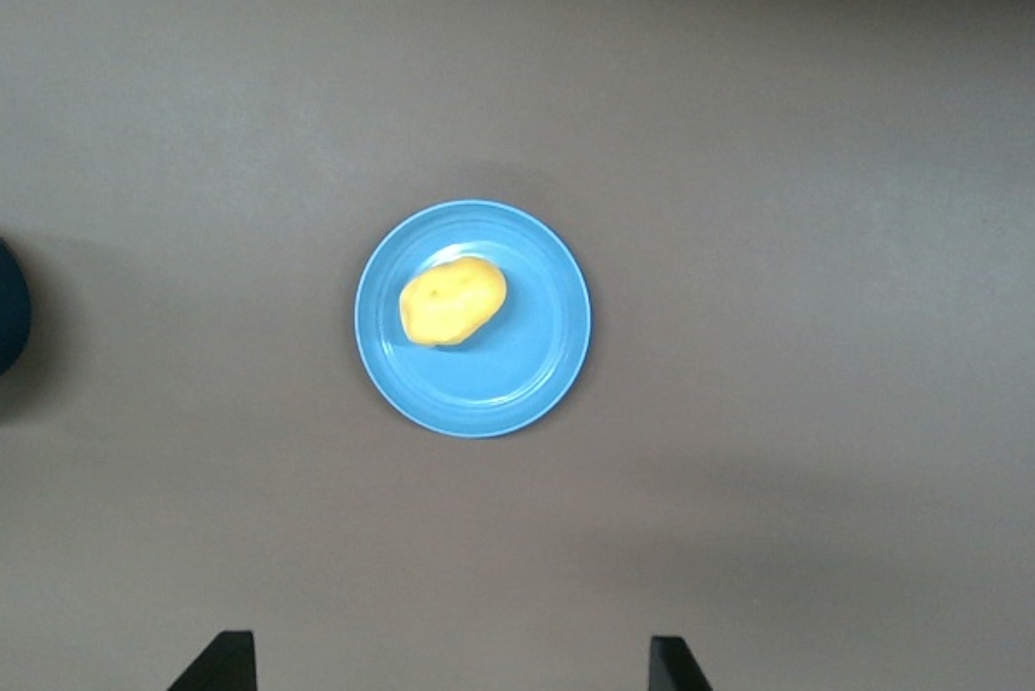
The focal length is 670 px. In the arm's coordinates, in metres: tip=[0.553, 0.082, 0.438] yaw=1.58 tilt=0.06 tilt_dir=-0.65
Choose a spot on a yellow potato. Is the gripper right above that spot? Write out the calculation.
Yellow potato: pixel (450, 298)
Going straight down, the gripper lands at: (505, 391)
Offset right in the image: about -0.041 m
Offset up in the image: about 0.082 m
Image right, in the arm's axes = (cos(yaw), sin(yaw)) = (cos(1.58), sin(1.58)) = (-0.009, 1.000)
Image up, in the arm's axes = (-sin(yaw), cos(yaw)) = (-1.000, -0.009)
Move = offset right * image right + offset up * image up = -0.041 * (-0.009, 1.000) + 0.082 * (-1.000, -0.009) = (-0.082, -0.042) m
Target = tip + move = (0.553, 0.082) + (-0.082, -0.042) = (0.471, 0.040) m
Length of the move = sqrt((-0.082)^2 + (-0.042)^2) = 0.092 m
Lined up (within 0.02 m)? 0.092 >= 0.02, so no
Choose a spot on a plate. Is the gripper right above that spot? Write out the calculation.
Plate: pixel (485, 387)
Going straight down, the gripper lands at: (505, 391)
Offset right in the image: about -0.017 m
Offset up in the image: about 0.005 m
Image right, in the arm's axes = (cos(yaw), sin(yaw)) = (cos(1.58), sin(1.58)) = (-0.009, 1.000)
Image up, in the arm's axes = (-sin(yaw), cos(yaw)) = (-1.000, -0.009)
Move = offset right * image right + offset up * image up = -0.017 * (-0.009, 1.000) + 0.005 * (-1.000, -0.009) = (-0.005, -0.017) m
Target = tip + move = (0.553, 0.082) + (-0.005, -0.017) = (0.548, 0.065) m
Length of the move = sqrt((-0.005)^2 + (-0.017)^2) = 0.018 m
Lined up (within 0.02 m)? 0.018 < 0.02, so yes
